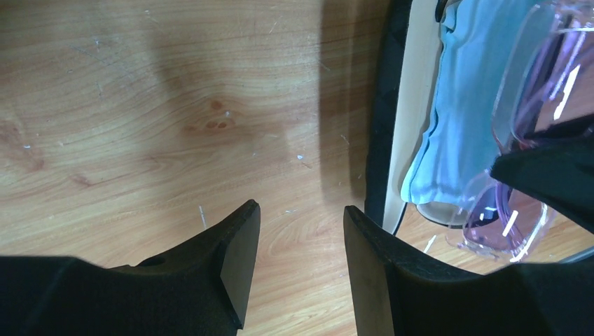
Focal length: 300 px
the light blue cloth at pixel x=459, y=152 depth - 19.2 cm
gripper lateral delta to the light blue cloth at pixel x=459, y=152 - right by 10.0 cm
